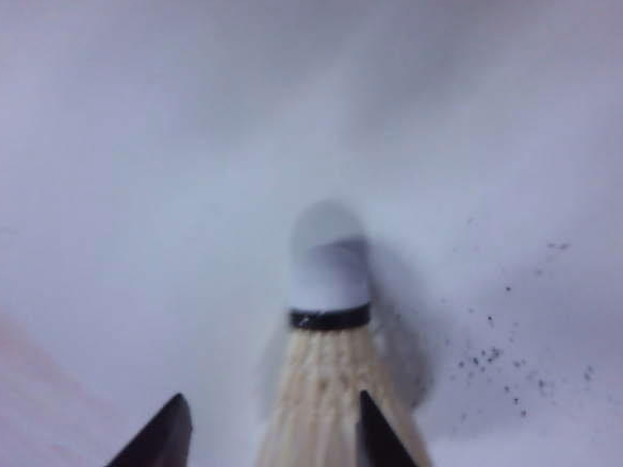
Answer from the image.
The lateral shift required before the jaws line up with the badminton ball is 0.007 m right.
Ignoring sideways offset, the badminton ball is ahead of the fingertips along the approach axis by 0.069 m.
